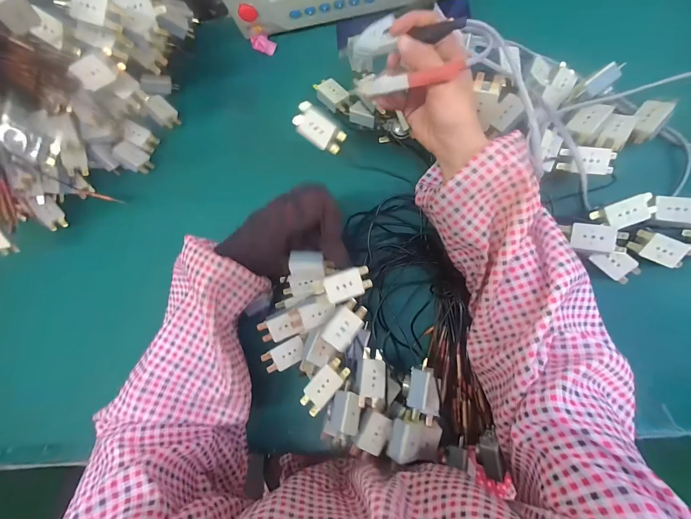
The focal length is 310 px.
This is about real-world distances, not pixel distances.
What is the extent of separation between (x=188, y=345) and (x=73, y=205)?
0.327m

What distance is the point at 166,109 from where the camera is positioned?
1.508 feet

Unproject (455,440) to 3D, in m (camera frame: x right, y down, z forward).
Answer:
(0.123, 0.201, 0.349)

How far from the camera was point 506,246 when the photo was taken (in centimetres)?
27.2

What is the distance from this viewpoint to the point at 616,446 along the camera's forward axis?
21.1 centimetres

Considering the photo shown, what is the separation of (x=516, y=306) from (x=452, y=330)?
0.083 metres

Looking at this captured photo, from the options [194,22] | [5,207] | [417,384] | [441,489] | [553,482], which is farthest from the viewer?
[194,22]

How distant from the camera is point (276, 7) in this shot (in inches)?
16.23

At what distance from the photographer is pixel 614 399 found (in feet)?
0.885

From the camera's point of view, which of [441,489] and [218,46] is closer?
[441,489]

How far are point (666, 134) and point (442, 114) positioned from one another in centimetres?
30.2

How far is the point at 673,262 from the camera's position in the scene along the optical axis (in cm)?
32.8

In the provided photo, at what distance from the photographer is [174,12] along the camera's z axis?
0.426m

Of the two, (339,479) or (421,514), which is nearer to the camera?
(421,514)

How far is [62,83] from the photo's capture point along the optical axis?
38.6cm

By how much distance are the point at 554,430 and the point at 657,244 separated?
0.239m

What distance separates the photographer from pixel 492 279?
0.280m

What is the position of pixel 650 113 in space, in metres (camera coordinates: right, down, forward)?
(0.338, -0.161, 0.347)

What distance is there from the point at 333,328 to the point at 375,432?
0.119 m

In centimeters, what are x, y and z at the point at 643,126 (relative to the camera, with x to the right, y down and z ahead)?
(33.1, -14.8, 34.8)

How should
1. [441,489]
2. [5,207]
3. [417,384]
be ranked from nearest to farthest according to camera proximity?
1. [441,489]
2. [417,384]
3. [5,207]

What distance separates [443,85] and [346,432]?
12.96 inches
